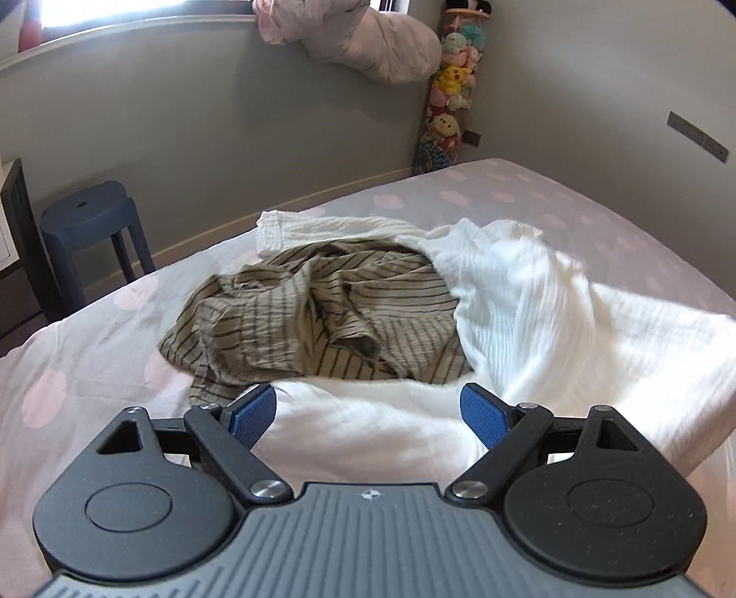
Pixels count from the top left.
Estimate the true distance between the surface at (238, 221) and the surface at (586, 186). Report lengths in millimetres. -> I get 1845 millimetres.
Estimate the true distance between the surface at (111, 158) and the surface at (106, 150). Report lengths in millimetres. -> I get 37 millimetres.
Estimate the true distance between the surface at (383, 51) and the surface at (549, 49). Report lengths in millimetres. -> I get 1009 millimetres.
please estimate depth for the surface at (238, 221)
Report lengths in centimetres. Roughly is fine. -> It's about 133 centimetres away.
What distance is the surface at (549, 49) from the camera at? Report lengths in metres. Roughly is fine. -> Maybe 1.33 metres.
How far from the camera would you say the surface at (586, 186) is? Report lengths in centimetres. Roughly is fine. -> 160 centimetres.
